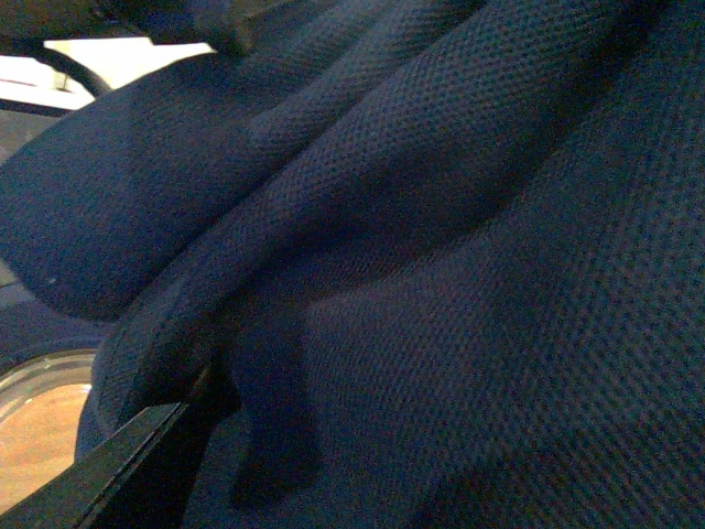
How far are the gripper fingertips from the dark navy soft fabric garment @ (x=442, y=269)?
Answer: Roughly 1.5 in.
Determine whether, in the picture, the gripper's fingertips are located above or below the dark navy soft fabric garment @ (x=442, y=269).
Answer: Below.
